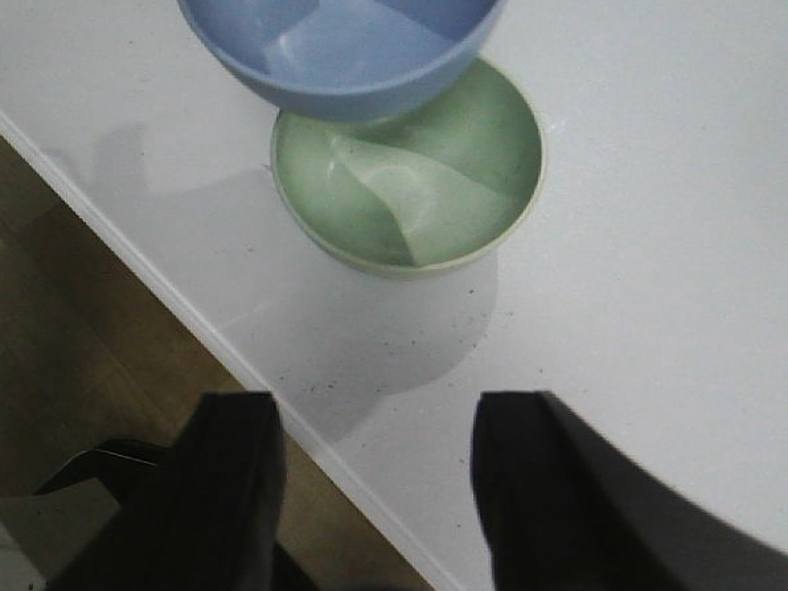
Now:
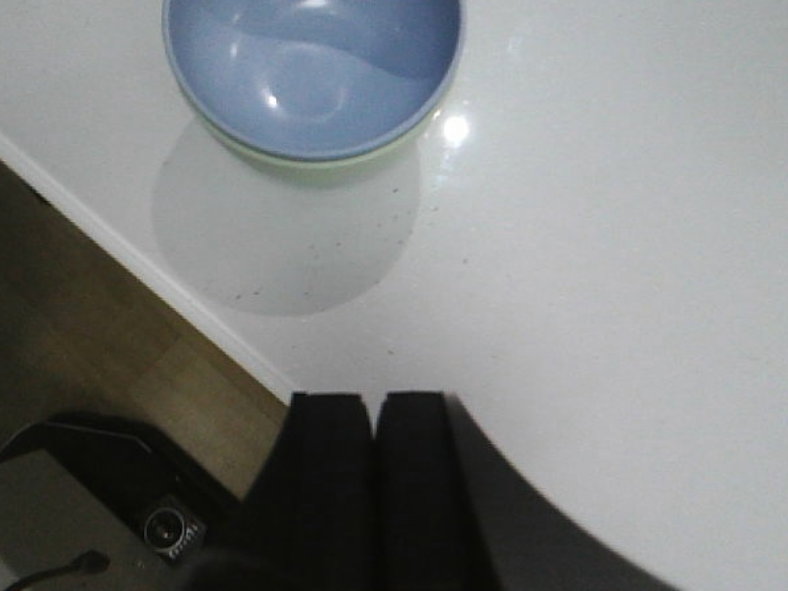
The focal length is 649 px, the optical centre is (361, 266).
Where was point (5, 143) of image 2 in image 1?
[107, 222]
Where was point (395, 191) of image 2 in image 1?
[472, 292]
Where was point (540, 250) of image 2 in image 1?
[615, 364]
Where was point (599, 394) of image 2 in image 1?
hidden
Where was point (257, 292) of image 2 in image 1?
[331, 386]
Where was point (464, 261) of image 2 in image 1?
[538, 369]
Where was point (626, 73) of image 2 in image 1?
[711, 186]
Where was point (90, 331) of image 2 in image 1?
[148, 361]
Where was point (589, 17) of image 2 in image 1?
[674, 127]
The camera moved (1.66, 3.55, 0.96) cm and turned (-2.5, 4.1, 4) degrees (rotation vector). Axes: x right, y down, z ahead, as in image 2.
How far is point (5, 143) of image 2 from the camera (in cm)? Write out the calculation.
In image 1: (107, 222)
Lens distortion: small
Corrected for the turn = (107, 222) rotated by (2.5, -4.1, -4) degrees = (47, 212)
Disparity in y = 212 - 143 = 69 px
Pixels from centre = 212 - 266 = -54 px
Depth = (focal length * move down - pixels from centre * move ahead) / disparity = (649 * 3.55 - (-54) * 0.96) / 69 = (2303.95 - (-51.84)) / 69 = 2355.79 / 69 = 34.1 cm
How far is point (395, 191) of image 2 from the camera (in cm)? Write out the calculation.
In image 1: (472, 292)
Lens distortion: small
Corrected for the turn = (472, 292) rotated by (2.5, -4.1, -4) degrees = (425, 257)
Disparity in y = 257 - 191 = 66 px
Pixels from centre = 257 - 266 = -9 px
Depth = (focal length * move down - pixels from centre * move ahead) / disparity = (649 * 3.55 - (-9) * 0.96) / 66 = (2303.95 - (-8.64)) / 66 = 2312.59 / 66 = 35.0 cm
